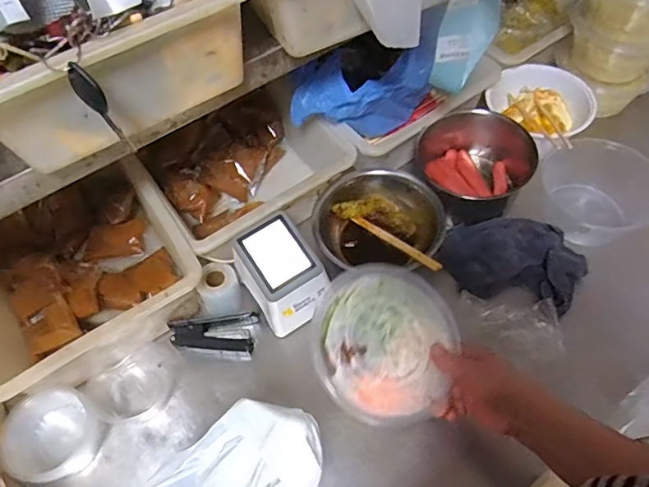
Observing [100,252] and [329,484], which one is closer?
[329,484]

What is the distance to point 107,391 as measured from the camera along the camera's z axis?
65.9cm

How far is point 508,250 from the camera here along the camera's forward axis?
71.4cm

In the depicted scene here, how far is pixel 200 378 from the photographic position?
0.66 meters

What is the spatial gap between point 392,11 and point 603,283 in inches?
26.18

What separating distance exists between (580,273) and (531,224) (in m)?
0.10

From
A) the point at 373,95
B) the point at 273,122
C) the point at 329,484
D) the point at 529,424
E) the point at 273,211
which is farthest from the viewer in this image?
the point at 273,122

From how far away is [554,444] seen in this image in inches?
18.57

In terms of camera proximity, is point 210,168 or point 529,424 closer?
point 529,424

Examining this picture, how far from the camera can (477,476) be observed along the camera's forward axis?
2.038ft

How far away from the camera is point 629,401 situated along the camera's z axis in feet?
3.06

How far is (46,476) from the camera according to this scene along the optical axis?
23.23 inches

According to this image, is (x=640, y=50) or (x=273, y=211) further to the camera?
(x=640, y=50)

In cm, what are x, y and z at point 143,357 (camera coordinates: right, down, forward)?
(-24.2, 15.2, 67.1)

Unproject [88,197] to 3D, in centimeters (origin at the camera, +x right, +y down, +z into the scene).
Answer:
(-37.1, -7.2, 78.9)

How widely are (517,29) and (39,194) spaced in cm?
92.1

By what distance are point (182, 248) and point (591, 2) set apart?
692 millimetres

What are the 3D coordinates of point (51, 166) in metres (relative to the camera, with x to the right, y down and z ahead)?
(-0.261, -0.073, 0.480)

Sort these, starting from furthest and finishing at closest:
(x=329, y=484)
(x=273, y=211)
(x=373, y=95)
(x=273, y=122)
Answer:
(x=273, y=122) → (x=373, y=95) → (x=273, y=211) → (x=329, y=484)

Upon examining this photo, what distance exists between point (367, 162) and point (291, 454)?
0.50 metres

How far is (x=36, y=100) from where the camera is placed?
43.1 cm

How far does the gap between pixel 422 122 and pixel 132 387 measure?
550 mm

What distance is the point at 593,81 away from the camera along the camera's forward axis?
865 mm
